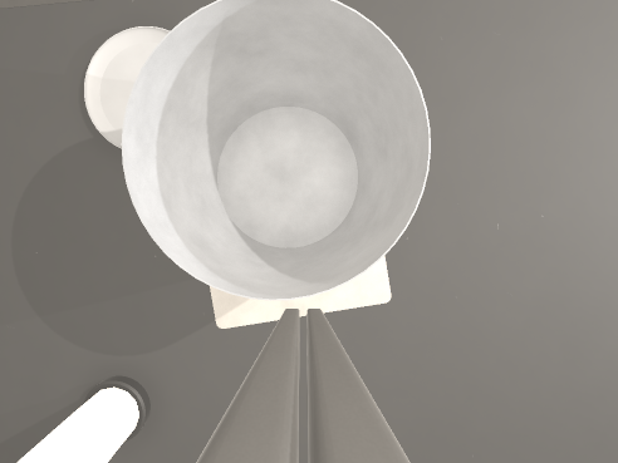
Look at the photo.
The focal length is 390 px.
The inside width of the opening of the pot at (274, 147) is 10.1 in.
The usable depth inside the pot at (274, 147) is 8.5 in.
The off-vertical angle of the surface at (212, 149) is 16 degrees.
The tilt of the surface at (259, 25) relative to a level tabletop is 87 degrees.
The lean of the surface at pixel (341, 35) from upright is 3 degrees.
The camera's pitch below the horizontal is 89 degrees.
